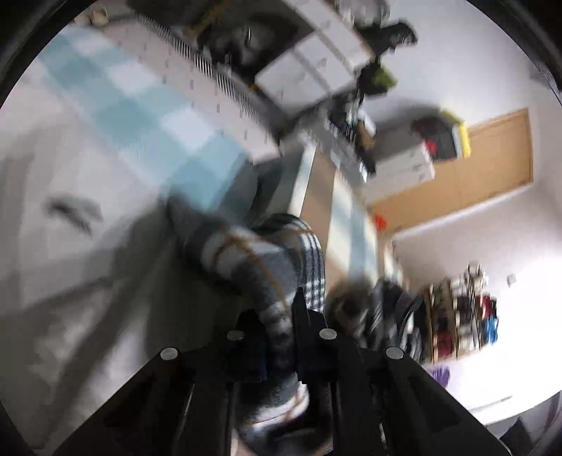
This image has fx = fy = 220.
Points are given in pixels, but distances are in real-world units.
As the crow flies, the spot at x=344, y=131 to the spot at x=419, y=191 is 1.30 m.
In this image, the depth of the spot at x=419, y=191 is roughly 1.73 m.
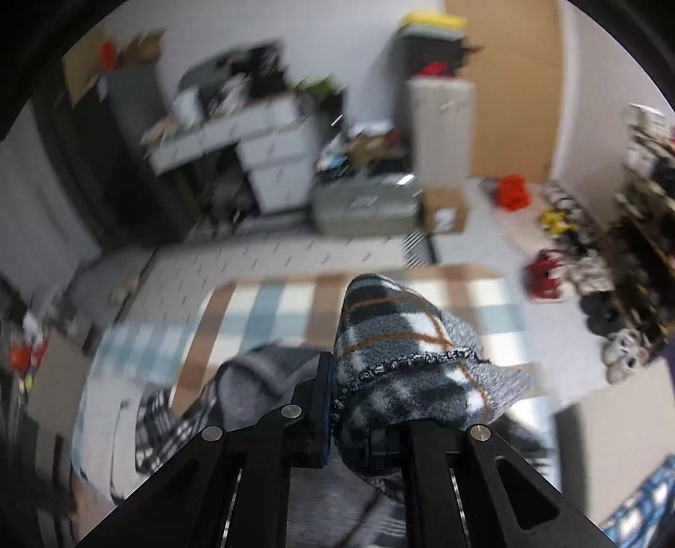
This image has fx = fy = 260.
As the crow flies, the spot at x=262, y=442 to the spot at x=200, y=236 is 1.84 m.
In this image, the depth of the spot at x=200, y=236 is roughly 1.57 m.
